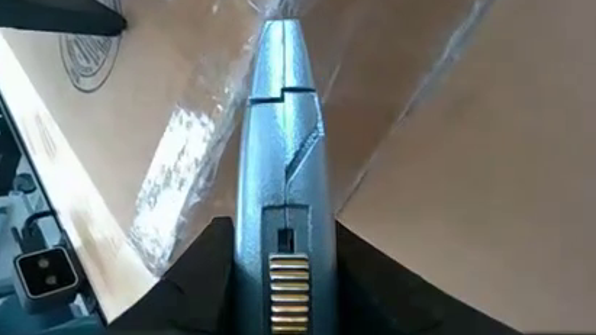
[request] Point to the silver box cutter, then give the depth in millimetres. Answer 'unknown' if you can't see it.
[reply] (276, 176), 81 mm
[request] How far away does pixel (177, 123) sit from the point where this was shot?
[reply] 157 mm.
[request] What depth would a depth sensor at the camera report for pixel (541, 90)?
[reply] 159 mm.
